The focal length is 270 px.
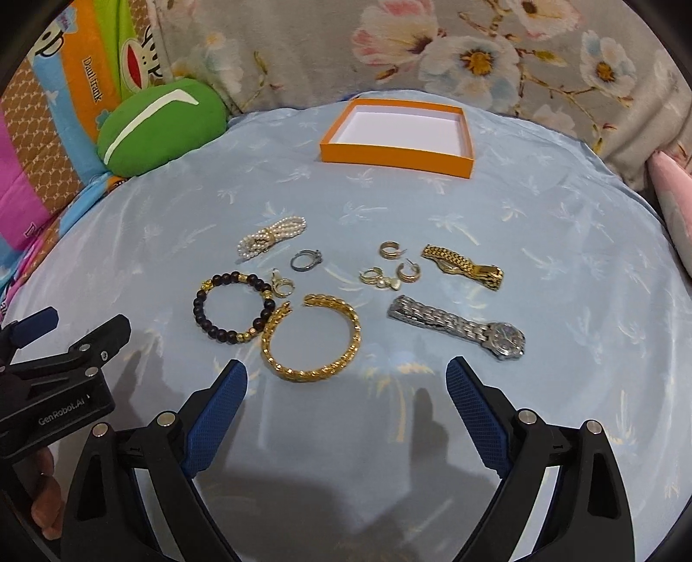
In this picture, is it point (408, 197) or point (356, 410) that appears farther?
point (408, 197)

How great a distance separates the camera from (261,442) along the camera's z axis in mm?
117

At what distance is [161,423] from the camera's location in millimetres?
61

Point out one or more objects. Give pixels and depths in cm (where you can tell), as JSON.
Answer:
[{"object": "gold bangle", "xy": [312, 336]}, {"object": "blue palm-print bed sheet", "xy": [540, 224], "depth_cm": 23.3}, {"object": "orange box", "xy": [398, 149], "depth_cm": 30.1}]

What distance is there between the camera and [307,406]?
0.131 m

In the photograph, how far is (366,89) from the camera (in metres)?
0.473

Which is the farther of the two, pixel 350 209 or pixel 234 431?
pixel 350 209

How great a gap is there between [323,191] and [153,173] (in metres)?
0.433

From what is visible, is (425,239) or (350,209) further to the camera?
(350,209)

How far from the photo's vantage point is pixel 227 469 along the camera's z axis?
0.105m

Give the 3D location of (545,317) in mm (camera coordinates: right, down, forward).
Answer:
(145, 19, 157)

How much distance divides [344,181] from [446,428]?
27.2cm

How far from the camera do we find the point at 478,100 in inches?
16.28

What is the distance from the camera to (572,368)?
127 mm

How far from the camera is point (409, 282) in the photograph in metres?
0.186

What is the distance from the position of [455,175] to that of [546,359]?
0.257m

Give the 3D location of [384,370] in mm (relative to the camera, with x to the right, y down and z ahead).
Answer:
(20, 44, 143)

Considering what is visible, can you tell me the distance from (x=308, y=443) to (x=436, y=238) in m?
0.185
